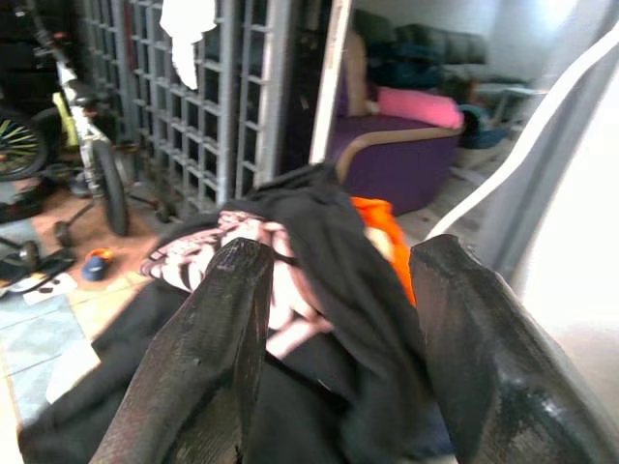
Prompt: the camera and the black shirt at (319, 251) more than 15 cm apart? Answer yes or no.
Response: yes

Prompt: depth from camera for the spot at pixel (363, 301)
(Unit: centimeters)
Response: 24.1 cm

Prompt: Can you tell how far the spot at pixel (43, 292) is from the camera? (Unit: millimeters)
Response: 1176 mm

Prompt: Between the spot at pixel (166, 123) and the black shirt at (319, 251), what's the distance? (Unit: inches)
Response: 55.0 in

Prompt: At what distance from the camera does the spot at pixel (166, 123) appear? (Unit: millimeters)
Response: 1489 mm

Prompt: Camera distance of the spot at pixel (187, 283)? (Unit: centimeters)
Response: 23.6 cm

